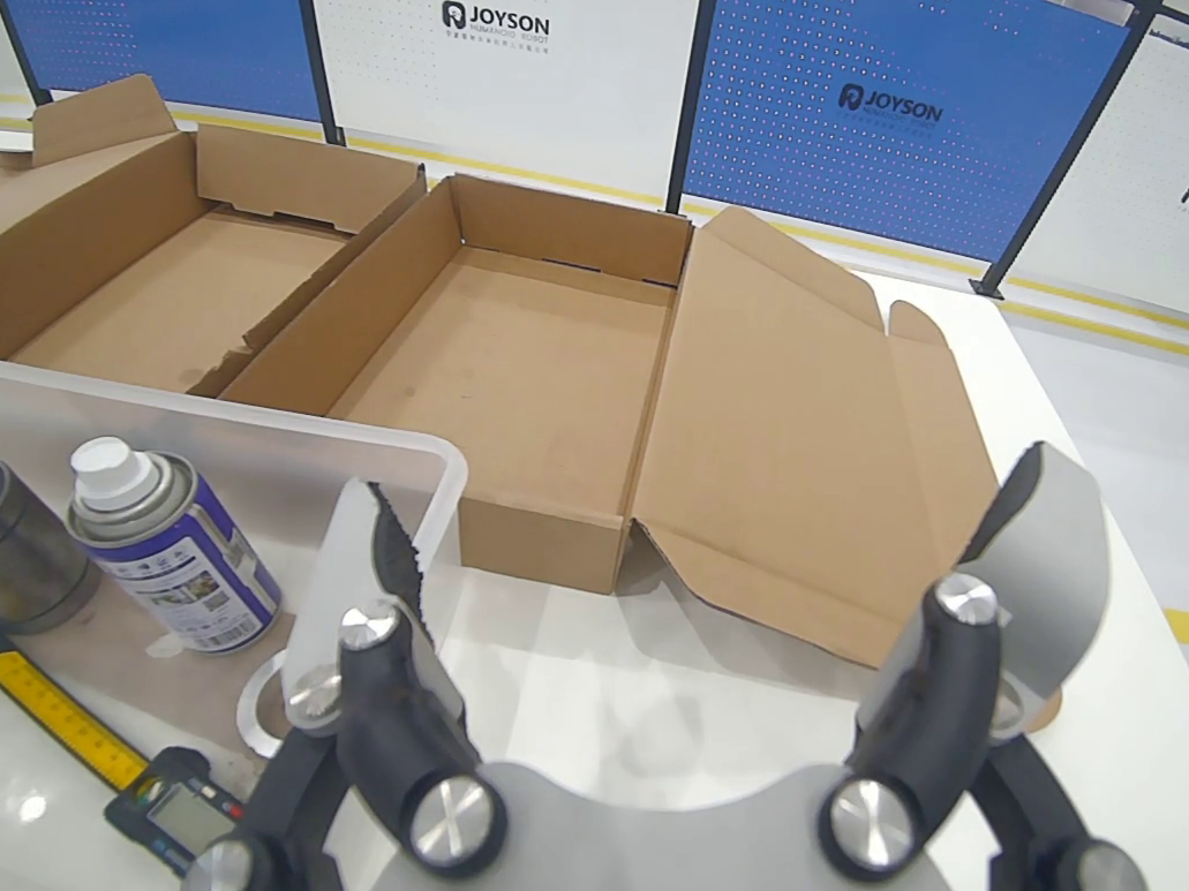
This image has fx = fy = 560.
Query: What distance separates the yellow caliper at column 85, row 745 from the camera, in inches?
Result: Around 8.0 in.
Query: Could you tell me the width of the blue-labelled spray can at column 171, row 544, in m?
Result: Around 0.047 m.
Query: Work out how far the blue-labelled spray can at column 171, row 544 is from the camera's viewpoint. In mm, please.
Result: Around 189 mm.
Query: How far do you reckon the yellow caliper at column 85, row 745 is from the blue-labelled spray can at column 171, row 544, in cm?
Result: Around 10.4 cm.
